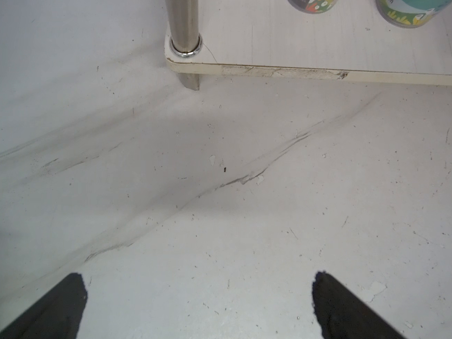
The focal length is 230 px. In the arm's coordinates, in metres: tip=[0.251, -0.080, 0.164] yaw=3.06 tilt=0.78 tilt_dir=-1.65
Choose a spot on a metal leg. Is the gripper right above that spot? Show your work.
Metal leg: pixel (185, 25)
Spot straight below the gripper: (202, 255)
Offset right in the image ≈ -0.014 m
Offset up in the image ≈ 0.167 m
Image right, in the arm's axes = (cos(yaw), sin(yaw)) = (cos(3.06), sin(3.06)) = (-0.997, 0.082)
Image up, in the arm's axes = (-sin(yaw), cos(yaw)) = (-0.082, -0.997)
Move = offset right × image right + offset up × image up = -0.014 × (-0.997, 0.082) + 0.167 × (-0.082, -0.997) = (0.000, -0.168) m
Target = tip + move = (0.251, -0.080) + (0.000, -0.168) = (0.251, -0.248) m
Length of the move = √(0.000² + (-0.168)²) = 0.168 m
Lined up (within 0.02 m)? 0.168 ≥ 0.02, so no
